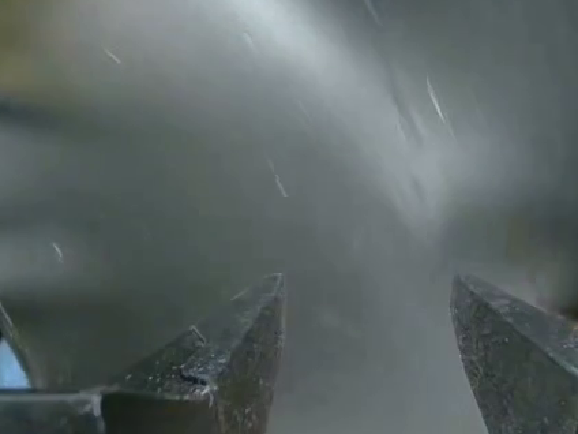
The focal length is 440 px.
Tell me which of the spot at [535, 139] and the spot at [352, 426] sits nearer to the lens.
the spot at [535, 139]
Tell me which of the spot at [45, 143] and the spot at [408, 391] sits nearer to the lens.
the spot at [408, 391]
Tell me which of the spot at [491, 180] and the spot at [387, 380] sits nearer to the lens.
the spot at [491, 180]
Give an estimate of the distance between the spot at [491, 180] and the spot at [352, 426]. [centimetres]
13.9 cm
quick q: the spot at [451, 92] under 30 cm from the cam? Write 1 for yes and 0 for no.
1
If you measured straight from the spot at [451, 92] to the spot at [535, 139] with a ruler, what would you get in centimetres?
4.1 cm
